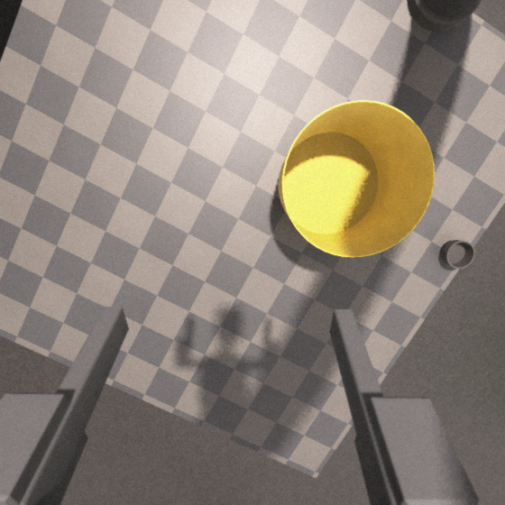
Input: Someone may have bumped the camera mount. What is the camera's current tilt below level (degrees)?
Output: roughly 79°
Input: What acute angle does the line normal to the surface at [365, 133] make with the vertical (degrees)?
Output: roughly 86°
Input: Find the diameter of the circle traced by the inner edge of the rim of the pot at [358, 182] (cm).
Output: roughly 15.6 cm
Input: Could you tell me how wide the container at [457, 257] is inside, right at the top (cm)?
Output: roughly 3.7 cm
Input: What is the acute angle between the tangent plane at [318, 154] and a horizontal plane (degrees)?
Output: roughly 0°
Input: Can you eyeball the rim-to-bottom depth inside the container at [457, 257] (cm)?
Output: roughly 1.6 cm
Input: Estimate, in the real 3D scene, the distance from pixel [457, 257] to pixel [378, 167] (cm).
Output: roughly 18.3 cm
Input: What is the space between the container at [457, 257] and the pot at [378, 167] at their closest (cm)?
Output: roughly 12.1 cm
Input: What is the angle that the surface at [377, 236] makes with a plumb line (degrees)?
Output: roughly 4°
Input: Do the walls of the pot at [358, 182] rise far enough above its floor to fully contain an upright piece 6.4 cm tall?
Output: yes
